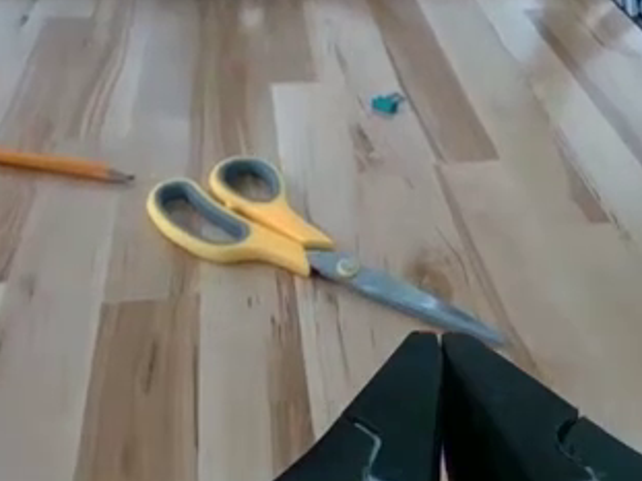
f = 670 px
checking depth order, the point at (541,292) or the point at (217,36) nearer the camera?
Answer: point at (541,292)
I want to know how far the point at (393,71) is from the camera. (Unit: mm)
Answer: 475
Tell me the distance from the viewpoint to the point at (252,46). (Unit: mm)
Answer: 501
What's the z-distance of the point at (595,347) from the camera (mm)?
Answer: 289
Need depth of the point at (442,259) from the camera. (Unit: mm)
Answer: 333
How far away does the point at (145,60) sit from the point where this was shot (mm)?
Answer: 482
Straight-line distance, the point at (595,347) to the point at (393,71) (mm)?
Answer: 261
